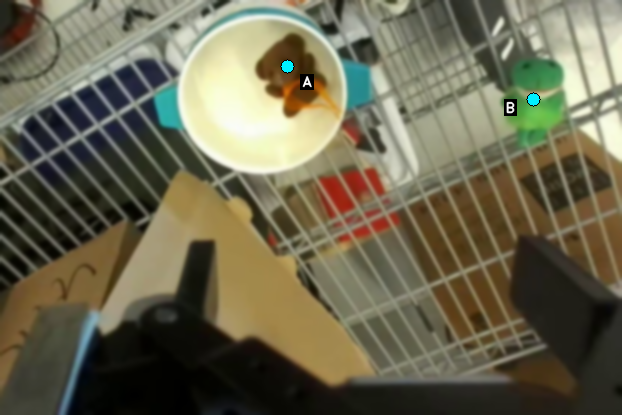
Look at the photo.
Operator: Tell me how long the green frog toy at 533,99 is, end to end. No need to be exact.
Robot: I'd guess 7 cm.
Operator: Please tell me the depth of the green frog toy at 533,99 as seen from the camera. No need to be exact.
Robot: 43 cm, roughly.
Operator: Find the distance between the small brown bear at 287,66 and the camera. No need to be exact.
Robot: Approximately 42 cm.
